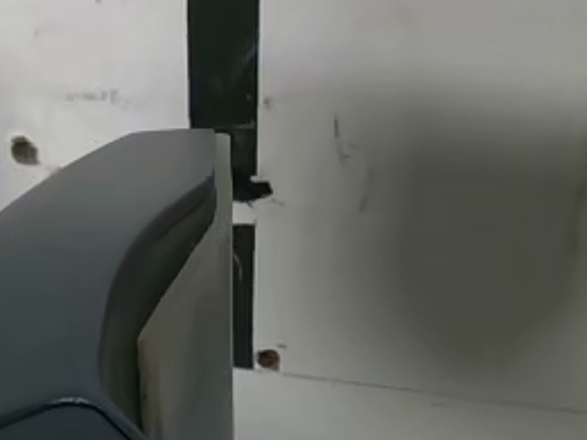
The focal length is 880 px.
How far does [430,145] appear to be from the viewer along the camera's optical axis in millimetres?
258

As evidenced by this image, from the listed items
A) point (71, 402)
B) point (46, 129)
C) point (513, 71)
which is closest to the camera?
point (71, 402)

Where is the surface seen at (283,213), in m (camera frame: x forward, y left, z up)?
(0.274, 0.004, 0.002)

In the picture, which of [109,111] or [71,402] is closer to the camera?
[71,402]

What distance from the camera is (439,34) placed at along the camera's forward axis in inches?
9.58

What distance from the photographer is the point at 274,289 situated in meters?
0.288

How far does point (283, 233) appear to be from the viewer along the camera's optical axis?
0.278m

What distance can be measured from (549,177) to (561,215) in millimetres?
13

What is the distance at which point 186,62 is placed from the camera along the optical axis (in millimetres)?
254

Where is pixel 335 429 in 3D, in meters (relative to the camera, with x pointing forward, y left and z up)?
(0.312, -0.014, -0.074)

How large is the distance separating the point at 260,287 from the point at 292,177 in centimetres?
4.1

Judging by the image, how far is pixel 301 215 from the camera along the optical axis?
27.4 centimetres

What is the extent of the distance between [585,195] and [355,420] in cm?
11.0

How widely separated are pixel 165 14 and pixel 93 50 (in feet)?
0.082

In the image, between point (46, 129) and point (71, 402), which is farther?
point (46, 129)

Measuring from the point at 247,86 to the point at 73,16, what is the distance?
5.4 centimetres

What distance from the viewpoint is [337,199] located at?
270mm

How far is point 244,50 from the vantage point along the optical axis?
0.824ft

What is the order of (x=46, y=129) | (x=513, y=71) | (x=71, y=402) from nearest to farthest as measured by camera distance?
(x=71, y=402), (x=513, y=71), (x=46, y=129)

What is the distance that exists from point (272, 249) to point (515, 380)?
9.0cm

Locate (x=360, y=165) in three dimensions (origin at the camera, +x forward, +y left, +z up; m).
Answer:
(0.264, -0.019, 0.016)

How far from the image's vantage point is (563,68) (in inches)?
9.61
